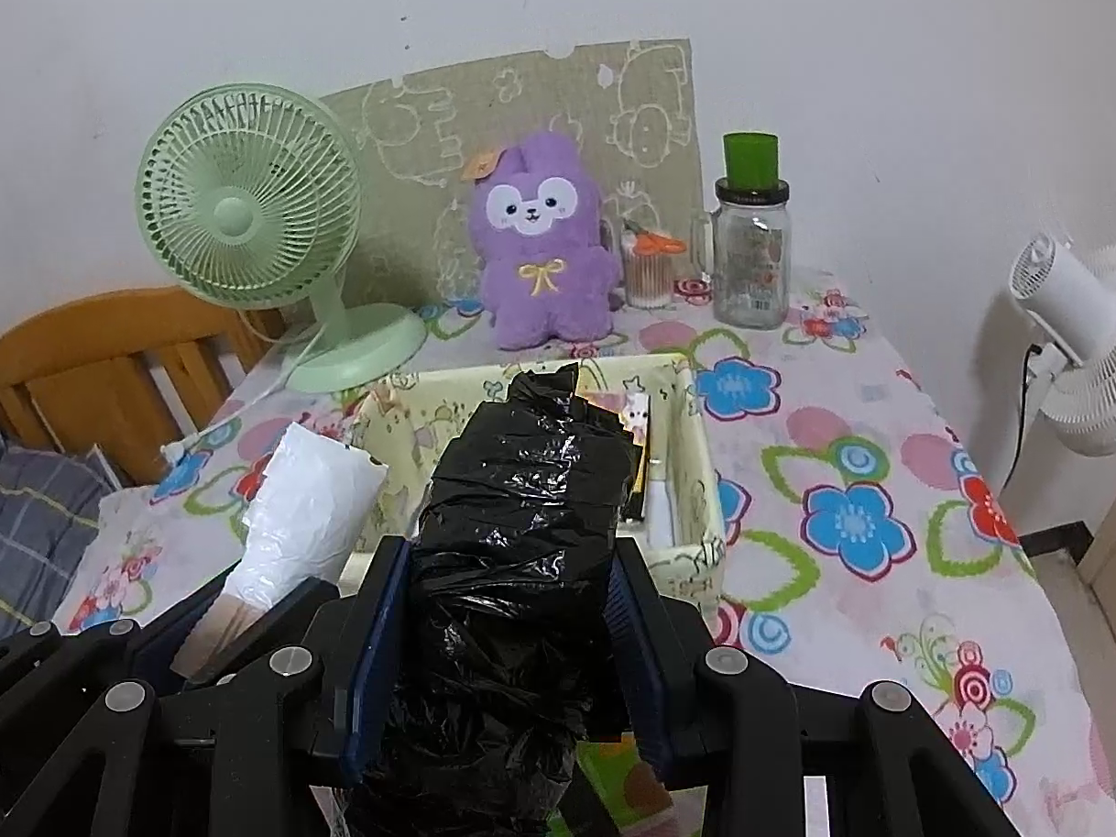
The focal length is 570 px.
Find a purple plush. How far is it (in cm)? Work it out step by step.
Location: (544, 251)
Edges: (476, 249), (601, 231)
Apparent size = √((601 - 476)² + (249 - 231)²) = 126 px
True size ≈ 12.6 cm
Distance = focal length · true size / apparent size = 570 · 12.6 / 126 = 57.0 cm
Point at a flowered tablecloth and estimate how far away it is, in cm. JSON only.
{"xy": [860, 517], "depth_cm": 31.1}
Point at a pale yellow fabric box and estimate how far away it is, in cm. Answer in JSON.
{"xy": [686, 453], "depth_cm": 27.5}
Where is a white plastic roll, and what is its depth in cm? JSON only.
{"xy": [306, 508], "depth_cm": 14.6}
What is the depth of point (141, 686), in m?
0.065
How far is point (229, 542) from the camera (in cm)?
40.2
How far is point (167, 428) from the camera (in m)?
0.865
